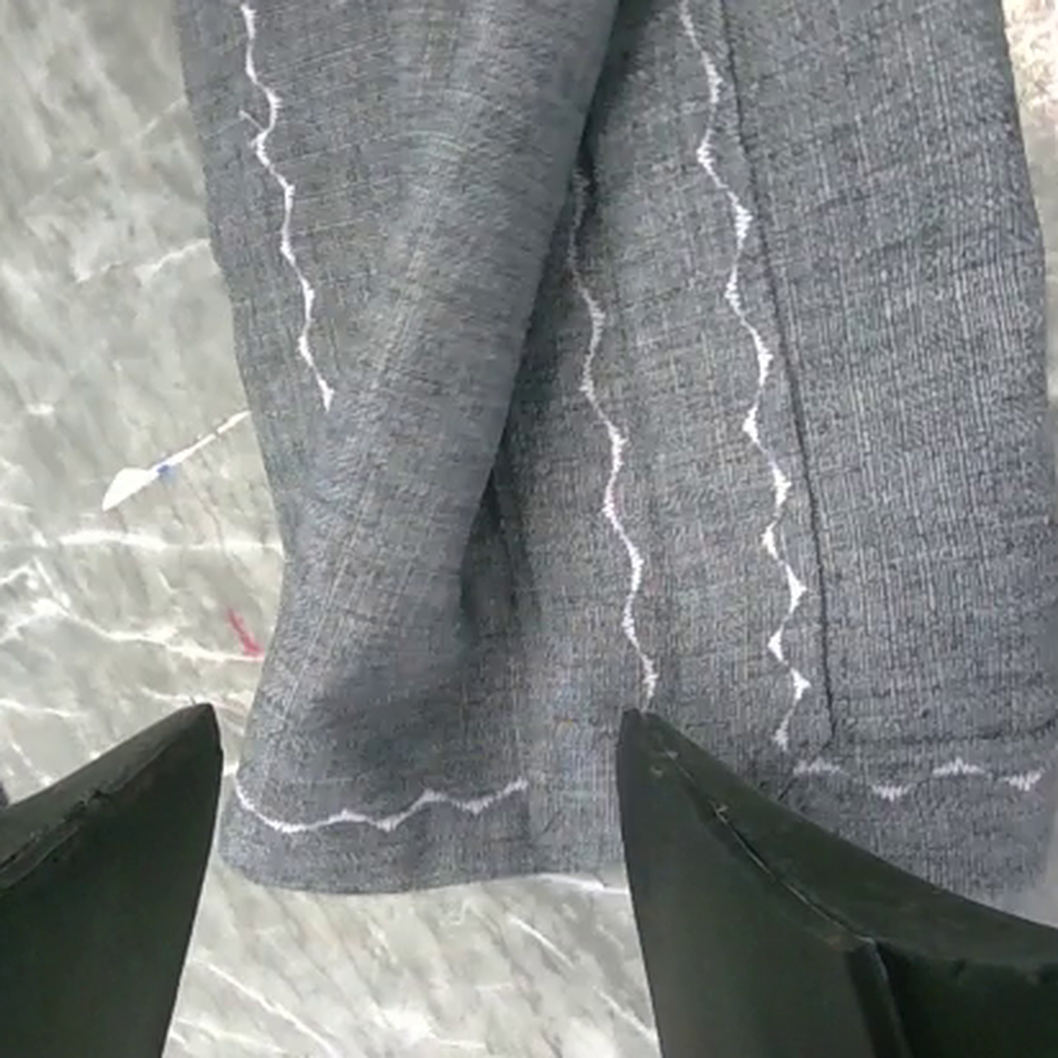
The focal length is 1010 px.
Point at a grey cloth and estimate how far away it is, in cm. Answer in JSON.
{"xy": [643, 301], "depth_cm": 18.0}
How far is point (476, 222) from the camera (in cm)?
15.7
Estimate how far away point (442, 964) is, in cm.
26.2
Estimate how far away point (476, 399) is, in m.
0.168
